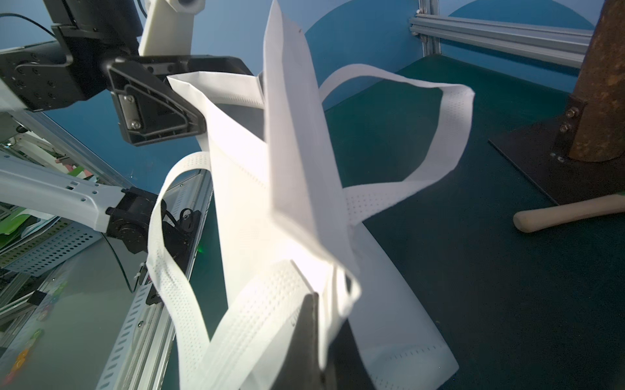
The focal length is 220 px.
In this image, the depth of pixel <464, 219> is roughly 285mm.
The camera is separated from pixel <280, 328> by 91mm.
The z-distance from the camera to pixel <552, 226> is 240mm.
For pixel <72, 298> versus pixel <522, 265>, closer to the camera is pixel <522, 265>.
